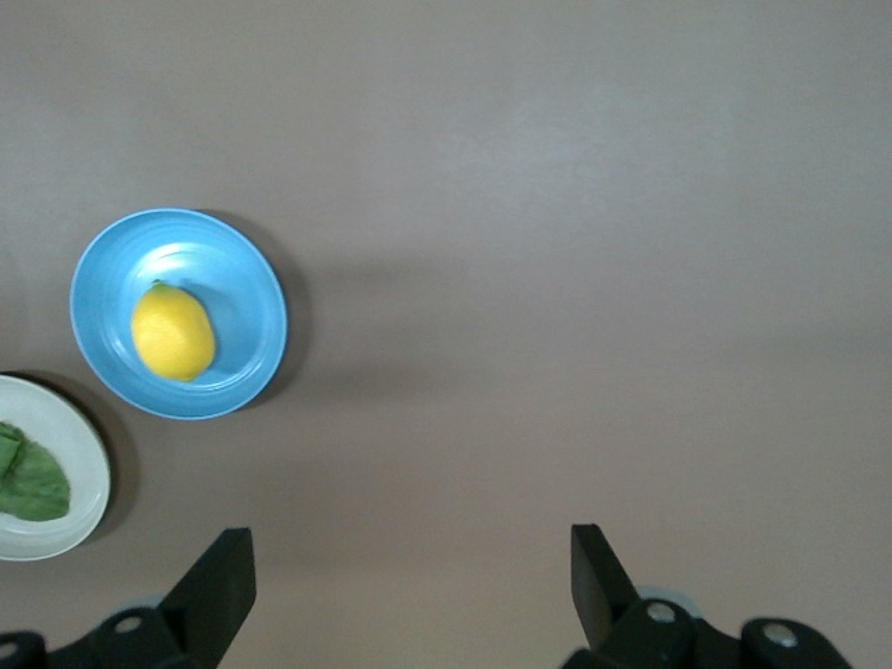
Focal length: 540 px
In the real world, how wide is the lemon? Measure in cm. Use a full sentence.
=> Side to side, the width of the lemon is about 8.1 cm.
Compute the norm of the vector from the blue plate @ (237, 279) to the lemon @ (173, 332). Measure in cm. Use a full sentence.
=> The straight-line distance between the blue plate and the lemon is 7.7 cm.
